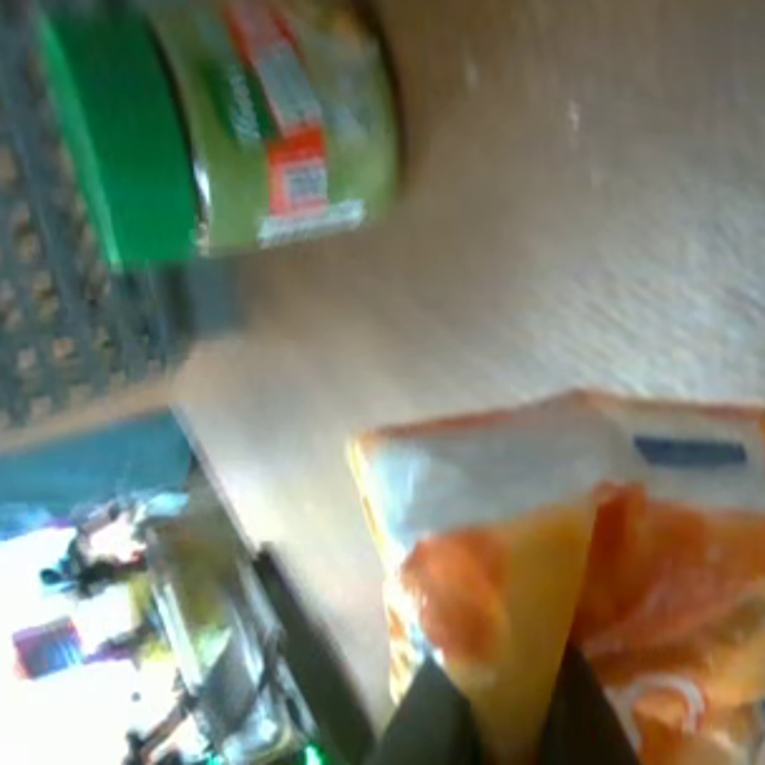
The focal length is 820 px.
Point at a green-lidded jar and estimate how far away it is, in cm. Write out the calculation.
Location: (222, 101)
Edges: (209, 9), (238, 249)
Apparent size = sqrt((238 - 209)**2 + (249 - 9)**2) = 242 px
Actual size ~ 6.3 cm
Depth = focal length * actual size / apparent size = 820 * 6.3 / 242 = 21.3 cm
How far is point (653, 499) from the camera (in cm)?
9.0
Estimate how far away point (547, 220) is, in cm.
19.2
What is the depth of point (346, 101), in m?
0.224
